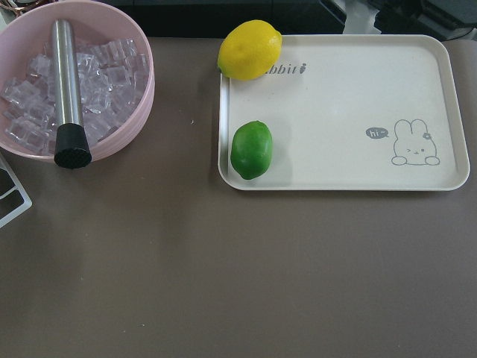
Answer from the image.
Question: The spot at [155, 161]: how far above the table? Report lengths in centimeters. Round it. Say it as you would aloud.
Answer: zero centimetres

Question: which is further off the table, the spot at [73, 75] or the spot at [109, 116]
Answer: the spot at [73, 75]

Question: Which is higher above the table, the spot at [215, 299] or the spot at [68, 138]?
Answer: the spot at [68, 138]

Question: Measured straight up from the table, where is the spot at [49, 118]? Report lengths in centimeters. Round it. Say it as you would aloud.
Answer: six centimetres

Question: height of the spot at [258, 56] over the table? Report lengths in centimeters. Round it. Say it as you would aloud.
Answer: five centimetres

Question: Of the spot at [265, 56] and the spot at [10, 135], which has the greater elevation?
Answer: the spot at [10, 135]

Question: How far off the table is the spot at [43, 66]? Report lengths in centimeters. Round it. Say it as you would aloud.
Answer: seven centimetres

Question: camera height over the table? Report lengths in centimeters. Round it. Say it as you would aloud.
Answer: forty-two centimetres

